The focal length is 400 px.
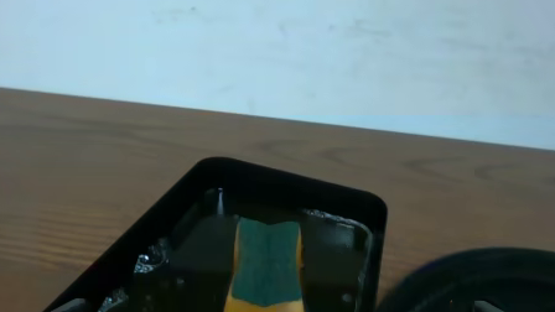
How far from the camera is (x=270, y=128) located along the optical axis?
58.3 centimetres

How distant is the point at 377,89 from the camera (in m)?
0.587

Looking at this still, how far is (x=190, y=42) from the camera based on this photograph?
0.568 metres

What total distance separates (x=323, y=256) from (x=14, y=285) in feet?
0.792

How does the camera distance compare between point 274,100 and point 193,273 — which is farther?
point 274,100

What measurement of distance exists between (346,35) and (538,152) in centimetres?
34.5

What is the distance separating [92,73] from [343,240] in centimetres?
44.8

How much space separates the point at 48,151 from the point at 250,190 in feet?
0.812

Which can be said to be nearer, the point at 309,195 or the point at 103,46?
the point at 309,195

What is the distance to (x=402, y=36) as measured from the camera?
0.551 metres

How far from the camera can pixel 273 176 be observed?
38.8 cm

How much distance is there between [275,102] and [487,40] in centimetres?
30.1

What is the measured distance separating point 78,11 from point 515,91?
620 millimetres

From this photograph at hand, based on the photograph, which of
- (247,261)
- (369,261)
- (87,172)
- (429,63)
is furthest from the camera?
(429,63)

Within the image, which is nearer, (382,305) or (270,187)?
(382,305)

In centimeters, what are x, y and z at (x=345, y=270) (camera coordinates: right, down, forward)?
(5.7, 9.7, 33.6)

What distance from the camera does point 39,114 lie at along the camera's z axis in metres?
0.547

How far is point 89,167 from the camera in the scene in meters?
0.441

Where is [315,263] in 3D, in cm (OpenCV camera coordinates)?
(3.2, 9.2, 34.0)

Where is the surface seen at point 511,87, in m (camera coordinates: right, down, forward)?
(0.334, -0.098, 0.576)

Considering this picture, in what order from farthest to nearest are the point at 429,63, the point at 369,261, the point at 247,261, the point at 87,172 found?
the point at 429,63 → the point at 87,172 → the point at 369,261 → the point at 247,261

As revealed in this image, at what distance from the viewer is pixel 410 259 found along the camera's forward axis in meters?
0.361

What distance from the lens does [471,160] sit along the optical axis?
554 mm
